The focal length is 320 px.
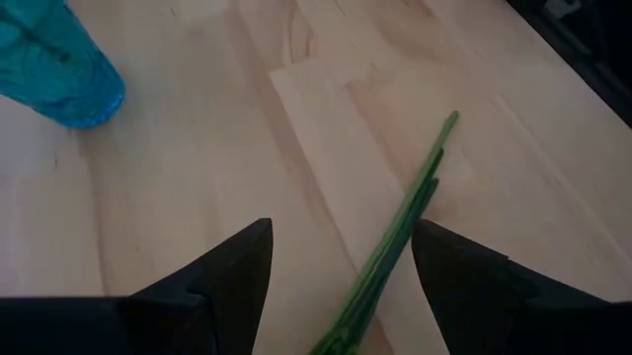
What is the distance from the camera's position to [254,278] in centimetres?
8.4

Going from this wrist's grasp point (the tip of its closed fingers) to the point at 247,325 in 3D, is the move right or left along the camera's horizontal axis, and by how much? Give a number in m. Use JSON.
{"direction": "left", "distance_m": 0.028}

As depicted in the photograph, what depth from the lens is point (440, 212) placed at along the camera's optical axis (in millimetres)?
189

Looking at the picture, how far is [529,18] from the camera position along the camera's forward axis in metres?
0.24

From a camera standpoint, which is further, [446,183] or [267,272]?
[446,183]

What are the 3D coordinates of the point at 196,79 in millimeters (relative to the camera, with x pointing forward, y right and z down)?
(239, -91, -76)

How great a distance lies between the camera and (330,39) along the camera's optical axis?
0.24 m

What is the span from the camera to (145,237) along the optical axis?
194 mm

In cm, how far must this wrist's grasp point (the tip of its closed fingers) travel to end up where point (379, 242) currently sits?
8.1

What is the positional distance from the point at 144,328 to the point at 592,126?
263 millimetres

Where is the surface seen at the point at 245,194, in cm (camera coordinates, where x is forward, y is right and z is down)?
(20.1, -4.6, 0.9)

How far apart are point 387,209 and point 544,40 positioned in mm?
178

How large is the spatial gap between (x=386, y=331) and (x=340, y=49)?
19.4 centimetres

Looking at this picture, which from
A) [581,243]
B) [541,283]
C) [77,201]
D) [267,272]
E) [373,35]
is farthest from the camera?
[373,35]

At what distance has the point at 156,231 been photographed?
0.641ft

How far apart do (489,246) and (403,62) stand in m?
0.14

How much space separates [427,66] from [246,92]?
13.2 cm

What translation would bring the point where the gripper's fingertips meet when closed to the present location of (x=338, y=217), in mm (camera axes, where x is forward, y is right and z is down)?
(82, 2, 3)

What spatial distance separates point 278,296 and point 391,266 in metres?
0.06

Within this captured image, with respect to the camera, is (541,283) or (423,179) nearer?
(541,283)

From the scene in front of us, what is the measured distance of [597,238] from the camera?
0.18 meters

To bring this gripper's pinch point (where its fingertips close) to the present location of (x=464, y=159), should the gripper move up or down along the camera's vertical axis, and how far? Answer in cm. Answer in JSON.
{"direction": "up", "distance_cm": 3.2}

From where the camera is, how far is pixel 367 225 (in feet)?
0.62

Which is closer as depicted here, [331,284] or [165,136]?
[331,284]

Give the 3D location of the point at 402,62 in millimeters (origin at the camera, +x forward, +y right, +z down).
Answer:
(233, 62, -86)

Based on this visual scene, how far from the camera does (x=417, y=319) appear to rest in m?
0.17

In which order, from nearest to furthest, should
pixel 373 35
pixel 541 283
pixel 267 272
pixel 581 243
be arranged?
pixel 541 283 < pixel 267 272 < pixel 581 243 < pixel 373 35
